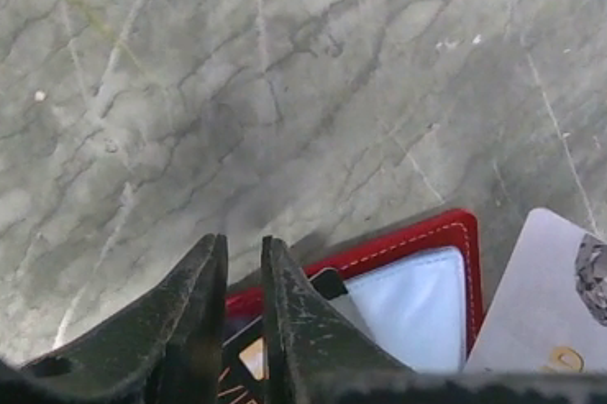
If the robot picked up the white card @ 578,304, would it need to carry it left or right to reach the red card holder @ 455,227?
left

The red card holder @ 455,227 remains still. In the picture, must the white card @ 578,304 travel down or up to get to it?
up

